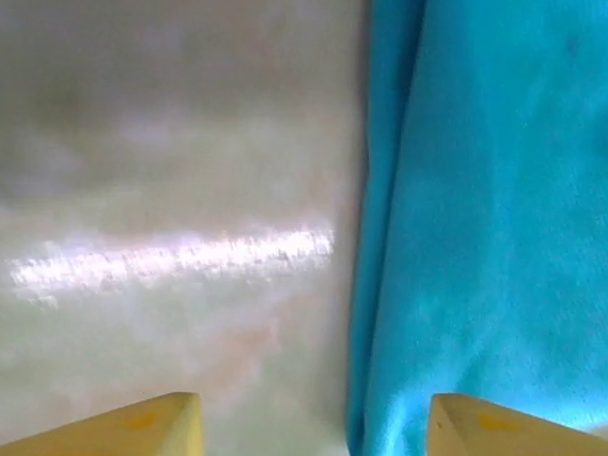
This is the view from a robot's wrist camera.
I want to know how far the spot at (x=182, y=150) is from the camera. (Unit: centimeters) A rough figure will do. About 13 centimeters
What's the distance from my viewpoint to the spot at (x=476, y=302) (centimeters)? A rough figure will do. About 17 centimeters
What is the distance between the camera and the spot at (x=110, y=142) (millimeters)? About 124 millimeters
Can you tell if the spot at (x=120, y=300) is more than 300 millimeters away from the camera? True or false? False
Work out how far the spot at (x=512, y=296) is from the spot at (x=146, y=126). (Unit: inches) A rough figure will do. About 5 inches
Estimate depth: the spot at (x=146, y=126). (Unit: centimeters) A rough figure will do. About 13 centimeters
